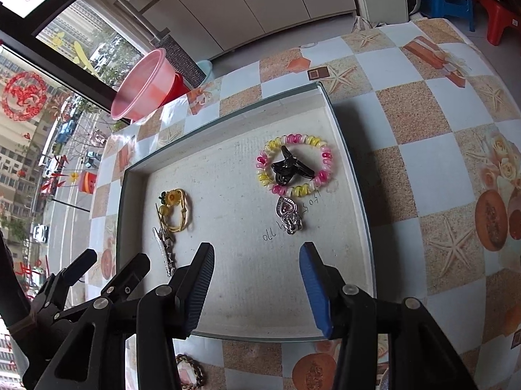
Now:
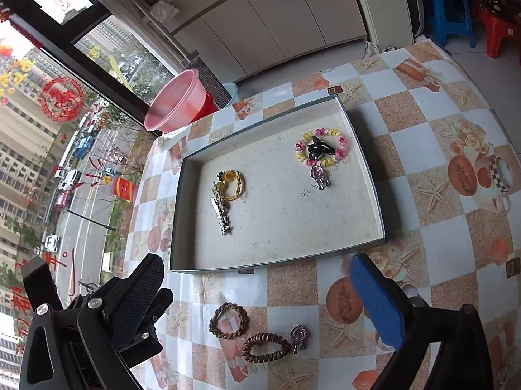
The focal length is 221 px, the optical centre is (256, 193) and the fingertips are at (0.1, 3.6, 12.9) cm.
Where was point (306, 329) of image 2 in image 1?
out of view
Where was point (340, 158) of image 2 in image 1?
[322, 184]
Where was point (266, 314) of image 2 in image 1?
[223, 374]
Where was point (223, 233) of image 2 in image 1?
[169, 274]
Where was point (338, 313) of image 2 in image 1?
[306, 388]
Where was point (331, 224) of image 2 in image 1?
[302, 285]
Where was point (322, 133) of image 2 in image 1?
[297, 142]
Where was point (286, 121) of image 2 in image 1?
[244, 122]
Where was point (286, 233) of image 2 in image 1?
[243, 288]
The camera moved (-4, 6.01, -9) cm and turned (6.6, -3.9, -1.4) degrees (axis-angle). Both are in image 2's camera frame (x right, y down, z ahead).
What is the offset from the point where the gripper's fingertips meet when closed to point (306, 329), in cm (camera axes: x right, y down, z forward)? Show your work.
Same point in image 1: out of view, so can't triangulate
Depth by eye ≈ 21.1 cm
Right of the camera ≈ 5.7 cm
Down from the camera ≈ 15.3 cm
Offset = (right, down, depth) - fingertips = (5.7, 15.3, 21.1) - (0.1, 3.6, 12.9) = (5.6, 11.7, 8.2) cm
Would closing now pinch that exact spot? no
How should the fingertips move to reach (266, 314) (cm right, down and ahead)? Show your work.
Same point in image 1: (223, 374)
Lens distortion: too large to triangulate
Depth by eye ≈ 24.2 cm
Right of the camera ≈ 1.2 cm
Down from the camera ≈ 14.8 cm
Offset = (right, down, depth) - fingertips = (1.2, 14.8, 24.2) - (0.1, 3.6, 12.9) = (1.1, 11.2, 11.3) cm
Would closing now pinch that exact spot? no
